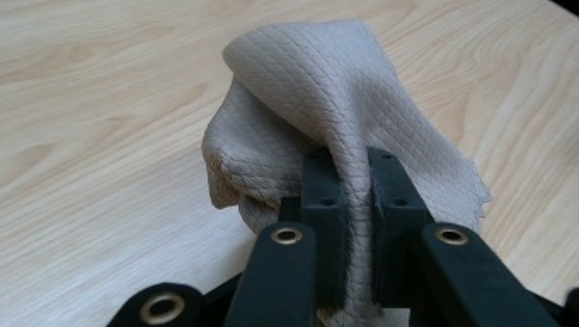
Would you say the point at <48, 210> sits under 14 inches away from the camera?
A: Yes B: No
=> A
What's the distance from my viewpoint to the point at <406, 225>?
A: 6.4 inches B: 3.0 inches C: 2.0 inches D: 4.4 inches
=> B
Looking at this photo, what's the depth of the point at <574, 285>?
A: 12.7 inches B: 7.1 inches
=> B
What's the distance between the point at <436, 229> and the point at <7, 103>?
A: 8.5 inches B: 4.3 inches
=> A
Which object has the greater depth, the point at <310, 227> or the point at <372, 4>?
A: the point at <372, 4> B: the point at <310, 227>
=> A
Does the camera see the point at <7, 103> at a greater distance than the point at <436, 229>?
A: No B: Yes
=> B
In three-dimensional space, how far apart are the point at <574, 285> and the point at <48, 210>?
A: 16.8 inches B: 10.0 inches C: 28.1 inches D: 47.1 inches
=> B
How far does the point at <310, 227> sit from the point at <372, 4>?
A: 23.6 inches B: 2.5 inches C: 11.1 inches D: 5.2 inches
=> C
